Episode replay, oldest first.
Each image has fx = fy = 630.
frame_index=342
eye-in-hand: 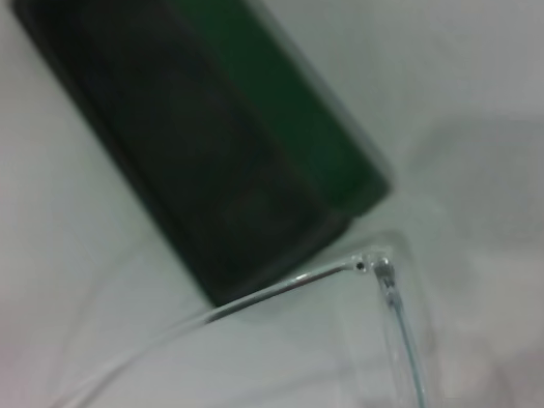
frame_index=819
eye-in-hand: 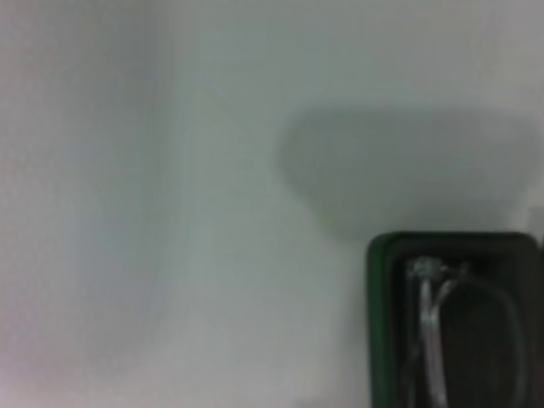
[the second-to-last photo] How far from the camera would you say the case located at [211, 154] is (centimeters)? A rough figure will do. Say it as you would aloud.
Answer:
Twenty-five centimetres.
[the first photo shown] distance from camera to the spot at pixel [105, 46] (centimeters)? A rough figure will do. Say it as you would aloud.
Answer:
Twenty-six centimetres.
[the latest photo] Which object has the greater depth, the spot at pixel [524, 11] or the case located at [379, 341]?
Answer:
The spot at pixel [524, 11].
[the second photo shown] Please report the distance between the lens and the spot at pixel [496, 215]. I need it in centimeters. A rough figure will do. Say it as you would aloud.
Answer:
Twenty-five centimetres.
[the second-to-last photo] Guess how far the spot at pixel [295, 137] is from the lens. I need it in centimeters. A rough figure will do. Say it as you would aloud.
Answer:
Twenty-five centimetres.
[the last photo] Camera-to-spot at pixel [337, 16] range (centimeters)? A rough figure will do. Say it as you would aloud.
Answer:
Twenty-three centimetres.
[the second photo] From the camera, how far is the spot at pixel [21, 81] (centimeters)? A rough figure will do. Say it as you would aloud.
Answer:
Twenty centimetres.
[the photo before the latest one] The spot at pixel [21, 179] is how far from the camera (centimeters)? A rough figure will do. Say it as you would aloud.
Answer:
Twenty-five centimetres.
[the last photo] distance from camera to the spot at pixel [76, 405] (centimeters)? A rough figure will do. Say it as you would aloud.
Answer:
Twenty centimetres.
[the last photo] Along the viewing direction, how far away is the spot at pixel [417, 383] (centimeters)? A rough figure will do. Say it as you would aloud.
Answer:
Twenty-two centimetres.
